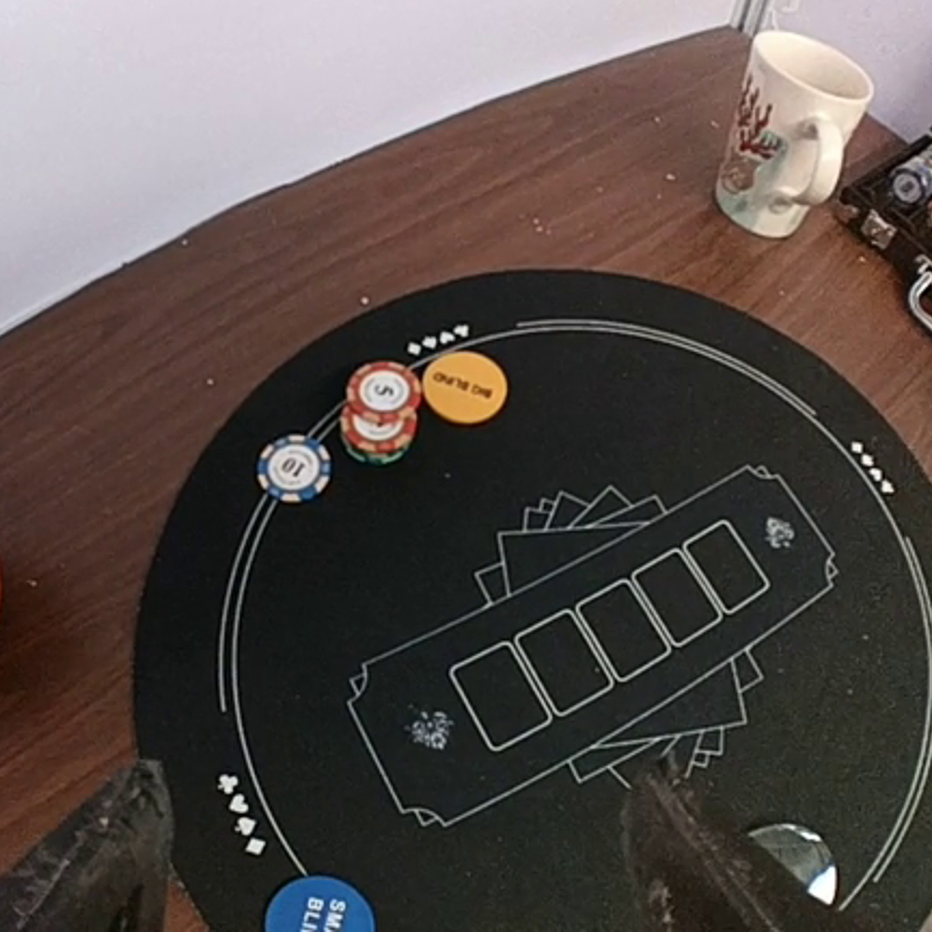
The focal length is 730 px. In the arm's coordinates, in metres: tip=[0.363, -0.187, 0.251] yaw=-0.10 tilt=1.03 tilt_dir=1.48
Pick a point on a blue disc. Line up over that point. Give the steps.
Blue disc: at (318, 900)
Spot straight below the gripper: (408, 847)
Error right in the picture: about -0.040 m
Error up in the picture: about -0.025 m
Picture right, in the arm's axes = (cos(yaw), sin(yaw)) = (cos(-0.10), sin(-0.10)) = (0.995, -0.100)
Picture up, in the arm's axes = (-sin(yaw), cos(yaw)) = (0.100, 0.995)
Move = error right * picture right + error up * picture up = -0.040 * (0.995, -0.100) + (-0.025) * (0.100, 0.995) = (-0.042, -0.021) m
Target = tip + move = (0.363, -0.187) + (-0.042, -0.021) = (0.321, -0.208) m
Distance to move = sqrt((-0.042)^2 + (-0.021)^2) = 0.047 m
Lined up before the move (within 0.02 m)? 0.047 >= 0.02, so no
